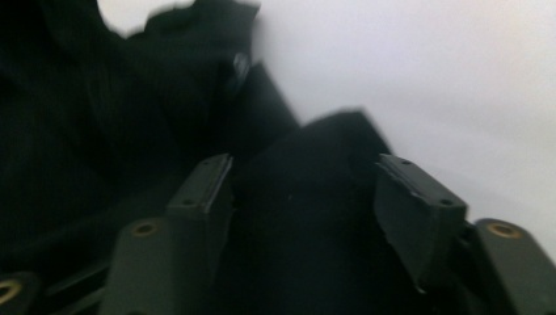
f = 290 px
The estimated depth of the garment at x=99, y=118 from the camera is 121 millimetres.
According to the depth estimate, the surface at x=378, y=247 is 96 millimetres from the camera.
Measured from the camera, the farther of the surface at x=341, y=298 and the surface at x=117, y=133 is the surface at x=117, y=133.
